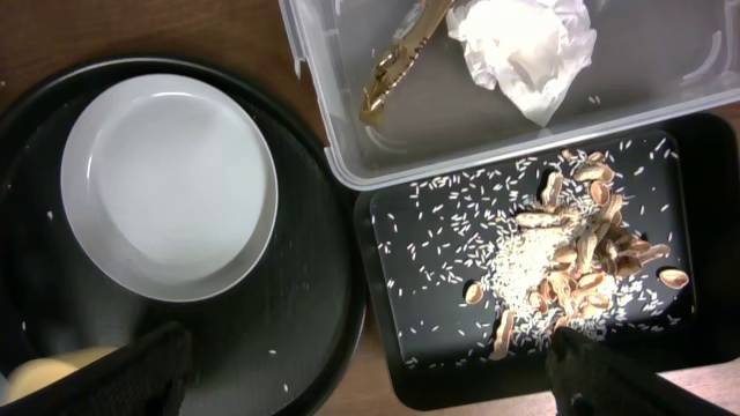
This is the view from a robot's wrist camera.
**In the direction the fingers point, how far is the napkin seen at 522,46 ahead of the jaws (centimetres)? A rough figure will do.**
~21 cm

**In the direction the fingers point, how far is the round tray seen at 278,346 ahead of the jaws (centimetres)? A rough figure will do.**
~18 cm

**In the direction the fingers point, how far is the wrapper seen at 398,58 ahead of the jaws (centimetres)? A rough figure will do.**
~22 cm

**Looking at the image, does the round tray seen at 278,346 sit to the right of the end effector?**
No

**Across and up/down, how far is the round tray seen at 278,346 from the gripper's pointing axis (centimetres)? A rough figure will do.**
Left by 8 cm; down by 18 cm

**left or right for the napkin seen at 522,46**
Right

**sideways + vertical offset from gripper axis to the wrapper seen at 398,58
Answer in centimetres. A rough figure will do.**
Right by 2 cm; up by 6 cm

